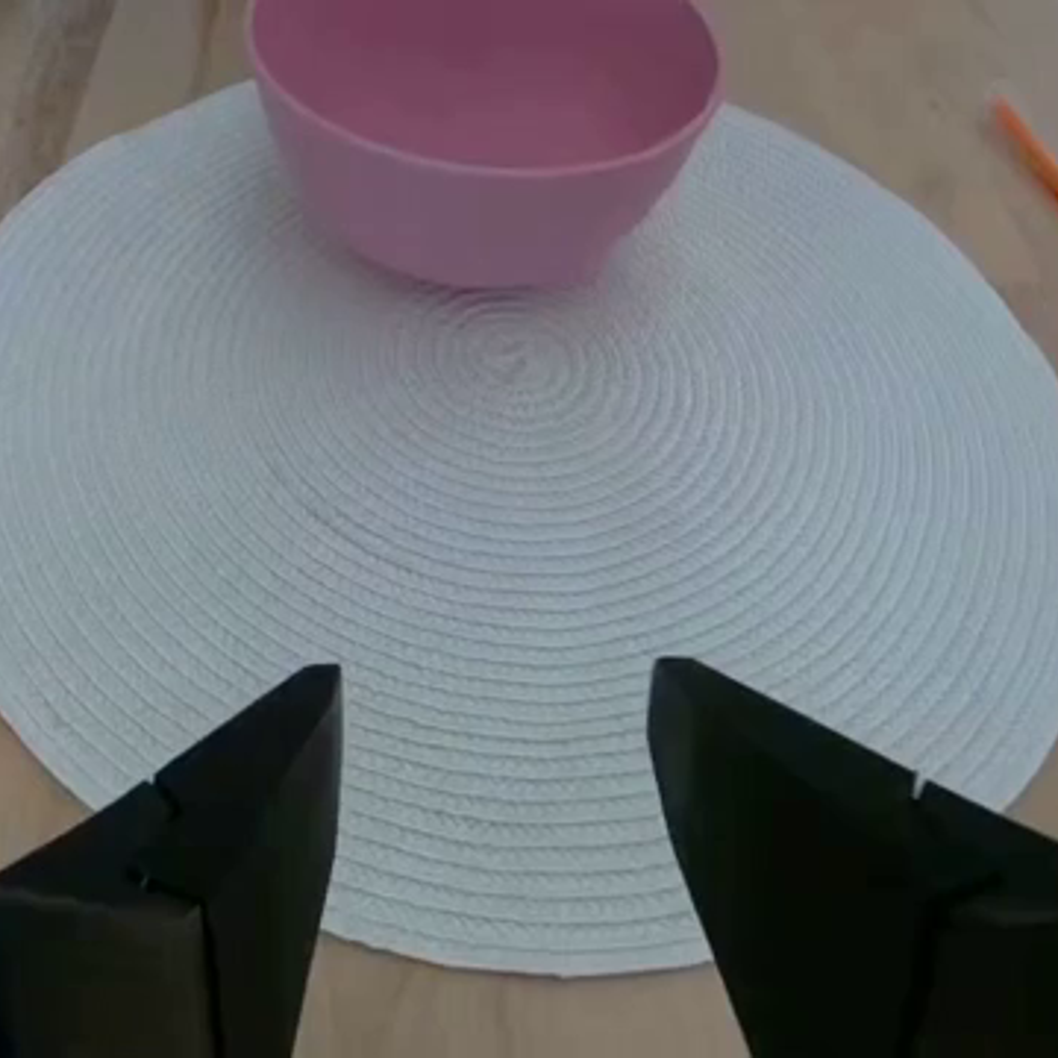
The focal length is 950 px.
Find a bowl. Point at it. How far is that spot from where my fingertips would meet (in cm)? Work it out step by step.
Where the fingertips would meet: at (494, 696), depth ~ 10.9 cm
Bowl: at (486, 119), depth ~ 36.2 cm
Forward = object depth - fingertip depth = 36.2 - 10.9 = 25.3 cm
Right of the fingertips ~ 2.2 cm
Down from the fingertips ~ -17.7 cm
Straight-line distance = sqrt(forward**2 + right**2 + down**2) = sqrt(25.3**2 + 2.2**2 + (-17.7)**2) = 31.0 cm
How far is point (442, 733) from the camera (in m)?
0.239
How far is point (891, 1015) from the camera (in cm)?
6.2
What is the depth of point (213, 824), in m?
0.066
